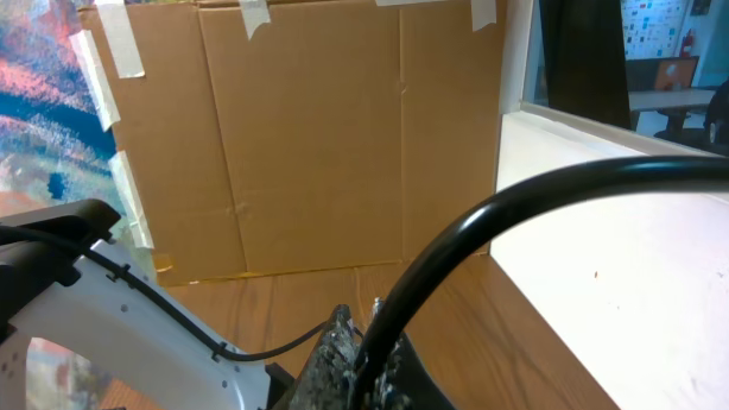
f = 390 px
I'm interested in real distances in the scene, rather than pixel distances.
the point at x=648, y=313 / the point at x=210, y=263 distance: 84.8 cm
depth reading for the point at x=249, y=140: 81.2 cm
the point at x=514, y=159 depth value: 81.4 cm
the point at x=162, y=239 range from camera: 88.2 cm
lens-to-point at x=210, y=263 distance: 91.8 cm
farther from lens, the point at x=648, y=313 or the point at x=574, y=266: the point at x=574, y=266
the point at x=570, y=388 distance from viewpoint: 61.1 cm
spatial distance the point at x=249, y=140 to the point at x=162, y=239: 32.2 cm
